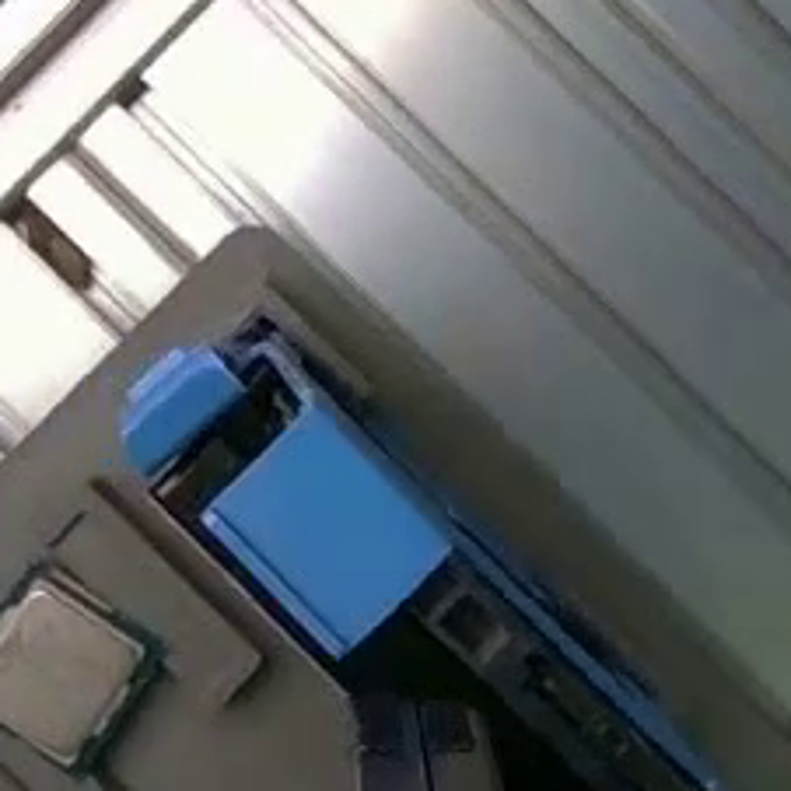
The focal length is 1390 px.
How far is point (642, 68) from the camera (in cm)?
33.9
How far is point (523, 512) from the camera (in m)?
0.332
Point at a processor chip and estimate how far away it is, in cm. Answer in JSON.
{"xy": [61, 670], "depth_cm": 31.2}
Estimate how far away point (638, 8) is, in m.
0.340
